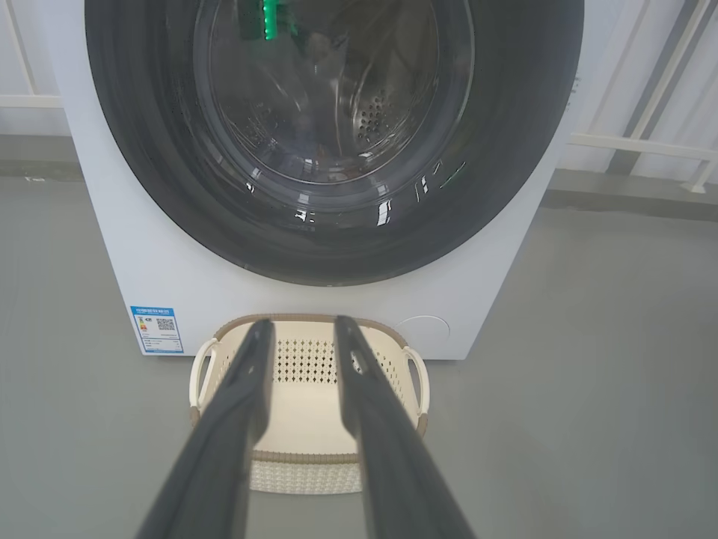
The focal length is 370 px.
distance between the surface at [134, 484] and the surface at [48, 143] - 107.5 centimetres.
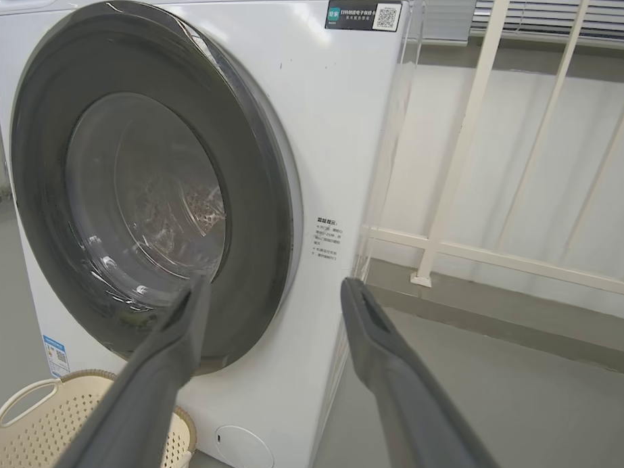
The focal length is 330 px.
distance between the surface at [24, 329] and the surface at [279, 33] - 92.3 centimetres.
